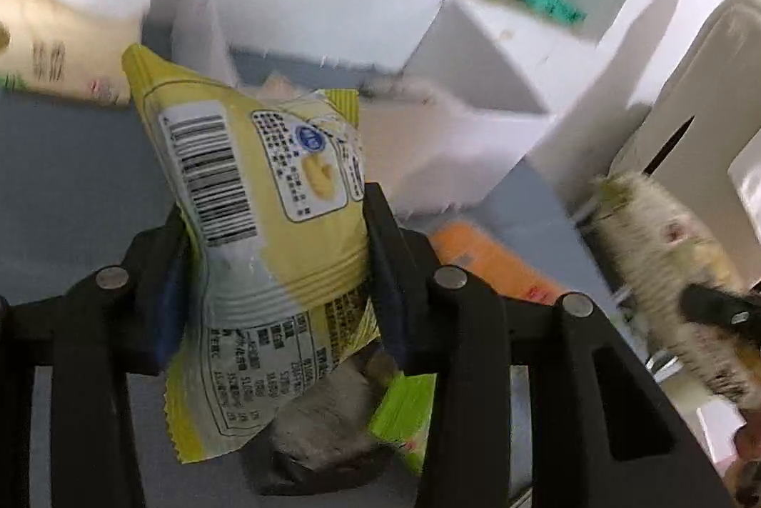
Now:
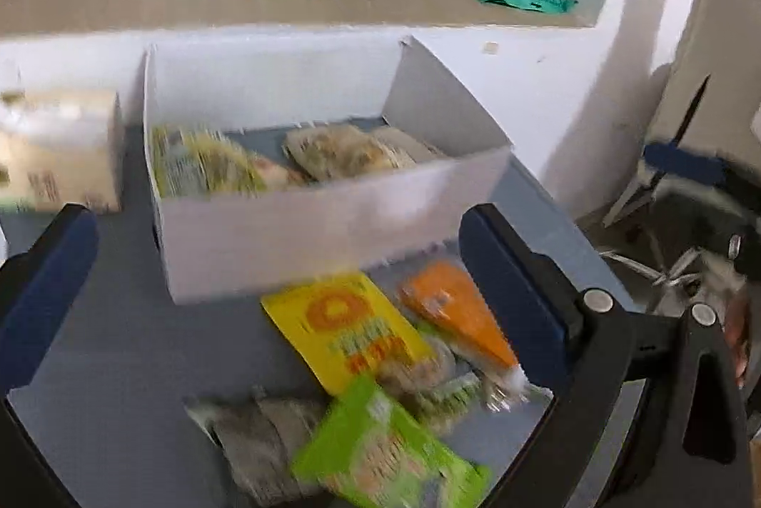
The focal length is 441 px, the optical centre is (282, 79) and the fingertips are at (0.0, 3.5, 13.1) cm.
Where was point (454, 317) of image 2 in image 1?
[483, 275]
